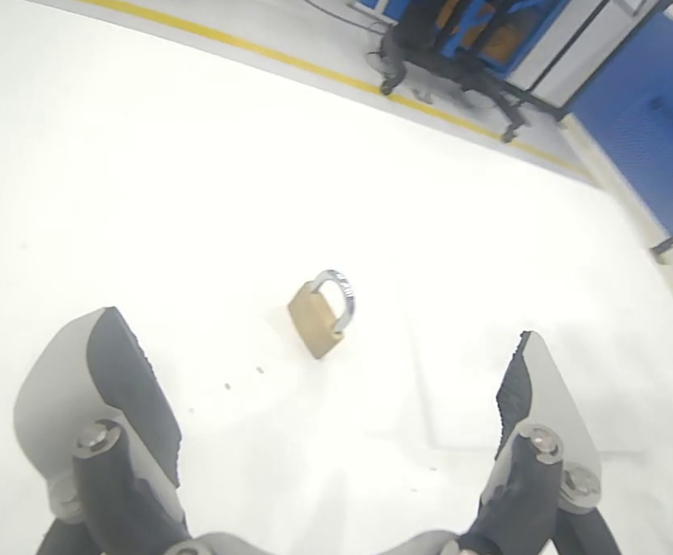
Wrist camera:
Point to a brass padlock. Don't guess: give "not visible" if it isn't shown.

(316, 323)

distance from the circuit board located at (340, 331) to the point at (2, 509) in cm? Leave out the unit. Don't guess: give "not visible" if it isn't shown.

not visible

